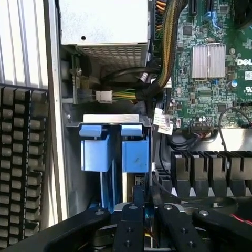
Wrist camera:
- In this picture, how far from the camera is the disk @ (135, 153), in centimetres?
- 16.7 cm
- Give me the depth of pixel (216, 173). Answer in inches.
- 9.0 in
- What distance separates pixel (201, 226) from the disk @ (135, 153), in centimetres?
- 8.1 cm
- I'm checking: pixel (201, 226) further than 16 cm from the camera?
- No
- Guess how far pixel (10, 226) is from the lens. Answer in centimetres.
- 32.4 cm
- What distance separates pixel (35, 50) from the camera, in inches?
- 12.7 in
